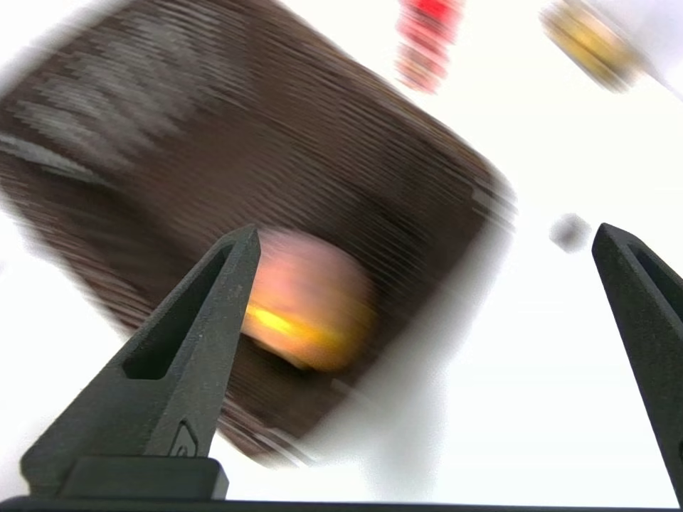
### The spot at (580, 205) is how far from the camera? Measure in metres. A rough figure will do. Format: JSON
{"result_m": 0.37}

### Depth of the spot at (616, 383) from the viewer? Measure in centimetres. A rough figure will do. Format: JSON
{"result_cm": 32}

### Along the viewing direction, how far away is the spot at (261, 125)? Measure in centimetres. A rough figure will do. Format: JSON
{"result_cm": 41}

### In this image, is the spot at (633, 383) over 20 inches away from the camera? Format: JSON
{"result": false}

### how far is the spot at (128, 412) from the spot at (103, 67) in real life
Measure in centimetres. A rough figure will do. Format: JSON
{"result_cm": 38}

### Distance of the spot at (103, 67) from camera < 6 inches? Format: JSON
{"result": false}

